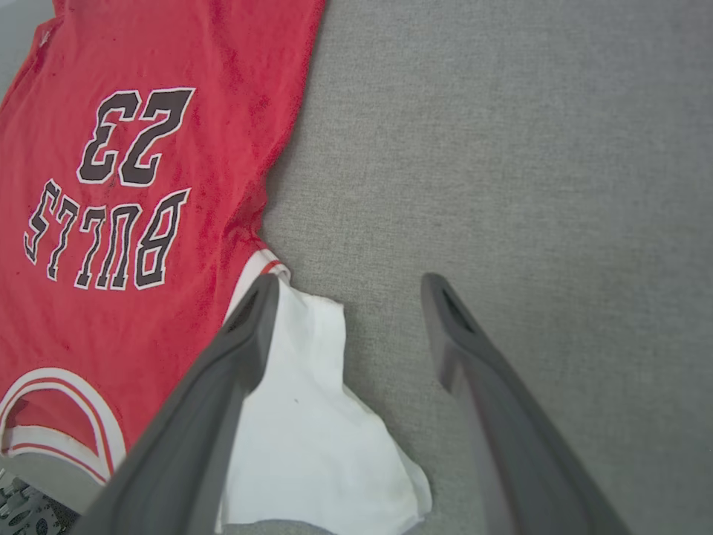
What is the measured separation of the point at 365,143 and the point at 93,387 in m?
0.241

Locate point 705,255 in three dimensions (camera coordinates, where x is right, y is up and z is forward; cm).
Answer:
(16.2, 0.6, 16.5)

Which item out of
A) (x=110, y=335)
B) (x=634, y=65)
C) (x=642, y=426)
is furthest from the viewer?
(x=110, y=335)

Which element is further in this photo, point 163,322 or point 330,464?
point 163,322

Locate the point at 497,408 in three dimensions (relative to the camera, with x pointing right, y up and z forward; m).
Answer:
(0.028, -0.028, 0.073)

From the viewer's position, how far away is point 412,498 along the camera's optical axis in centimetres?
16.8

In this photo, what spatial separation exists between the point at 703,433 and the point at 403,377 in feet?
0.433

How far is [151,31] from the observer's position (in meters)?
0.299

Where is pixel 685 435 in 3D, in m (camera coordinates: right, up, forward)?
(0.144, -0.073, 0.154)

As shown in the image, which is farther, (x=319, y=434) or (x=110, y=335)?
(x=110, y=335)

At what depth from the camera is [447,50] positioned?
220mm

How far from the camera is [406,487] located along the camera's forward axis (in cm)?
17.0

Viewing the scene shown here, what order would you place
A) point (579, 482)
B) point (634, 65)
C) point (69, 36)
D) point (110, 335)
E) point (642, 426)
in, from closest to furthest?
point (579, 482) < point (642, 426) < point (634, 65) < point (110, 335) < point (69, 36)

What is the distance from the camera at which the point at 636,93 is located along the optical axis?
0.188 m

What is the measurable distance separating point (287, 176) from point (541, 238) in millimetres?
151

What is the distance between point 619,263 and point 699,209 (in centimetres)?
4.6

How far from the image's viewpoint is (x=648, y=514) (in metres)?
0.154

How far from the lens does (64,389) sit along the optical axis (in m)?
0.241

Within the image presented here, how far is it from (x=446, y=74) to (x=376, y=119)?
1.93 inches

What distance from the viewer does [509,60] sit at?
0.685 ft

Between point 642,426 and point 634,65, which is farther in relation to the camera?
point 634,65

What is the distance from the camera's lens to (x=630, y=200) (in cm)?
17.7

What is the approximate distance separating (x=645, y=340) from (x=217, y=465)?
18.6cm
